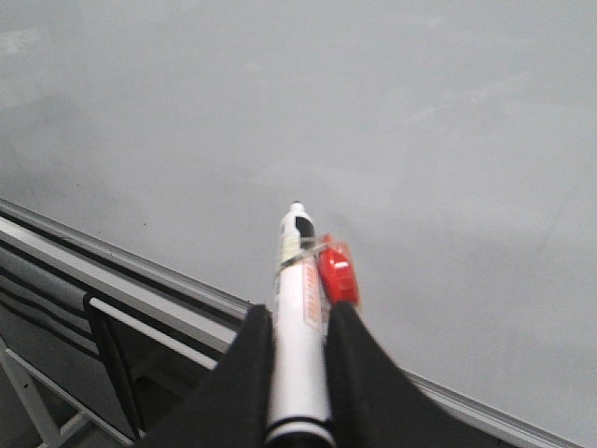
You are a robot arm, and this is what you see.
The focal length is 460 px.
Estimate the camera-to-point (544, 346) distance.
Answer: Its depth is about 24.7 cm.
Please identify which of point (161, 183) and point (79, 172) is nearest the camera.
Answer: Point (161, 183) is the nearer one.
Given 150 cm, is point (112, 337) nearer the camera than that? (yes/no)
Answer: yes
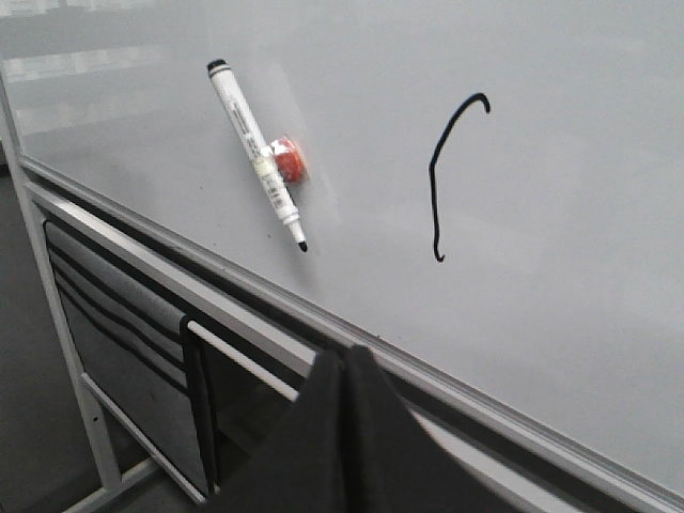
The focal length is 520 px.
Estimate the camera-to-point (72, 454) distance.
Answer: Its depth is about 112.1 cm.
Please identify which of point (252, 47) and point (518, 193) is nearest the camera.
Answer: Point (518, 193) is the nearer one.
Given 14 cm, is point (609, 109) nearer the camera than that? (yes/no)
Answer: no
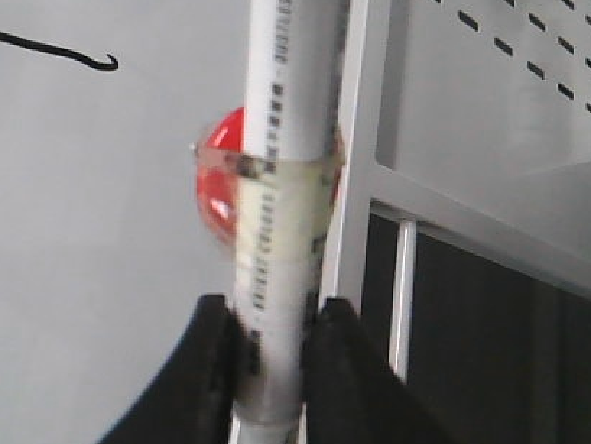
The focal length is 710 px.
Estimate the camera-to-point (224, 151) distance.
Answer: Its depth is about 10.6 cm.
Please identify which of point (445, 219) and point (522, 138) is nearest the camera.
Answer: Point (445, 219) is the nearer one.
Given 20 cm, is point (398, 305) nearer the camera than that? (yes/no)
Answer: no
